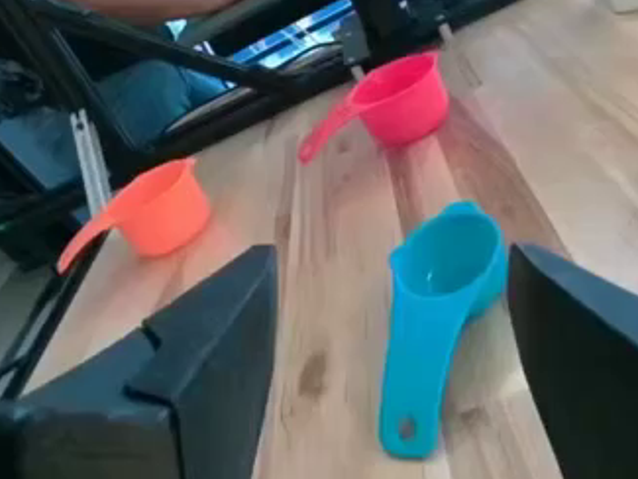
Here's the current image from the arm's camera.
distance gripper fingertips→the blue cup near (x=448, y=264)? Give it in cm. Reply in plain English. I estimate 25.0 cm.
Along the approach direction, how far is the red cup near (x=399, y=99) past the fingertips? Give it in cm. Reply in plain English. 38.7 cm ahead.
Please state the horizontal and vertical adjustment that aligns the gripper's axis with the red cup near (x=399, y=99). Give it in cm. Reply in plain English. Move 3.4 cm right and 7.4 cm down.
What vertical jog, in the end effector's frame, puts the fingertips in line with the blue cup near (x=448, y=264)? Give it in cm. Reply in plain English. Move the gripper 12.1 cm down.
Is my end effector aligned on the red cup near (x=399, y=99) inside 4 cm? no
